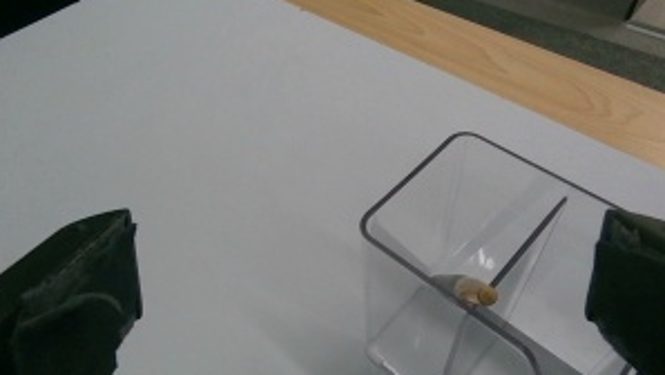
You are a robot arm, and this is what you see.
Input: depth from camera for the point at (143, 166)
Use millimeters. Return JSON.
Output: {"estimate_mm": 325}
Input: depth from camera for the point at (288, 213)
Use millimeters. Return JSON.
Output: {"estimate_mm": 291}
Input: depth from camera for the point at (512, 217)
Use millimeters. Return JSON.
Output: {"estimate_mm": 188}
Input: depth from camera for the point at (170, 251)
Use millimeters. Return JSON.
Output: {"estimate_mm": 278}
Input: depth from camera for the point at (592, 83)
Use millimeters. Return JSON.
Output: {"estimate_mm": 384}
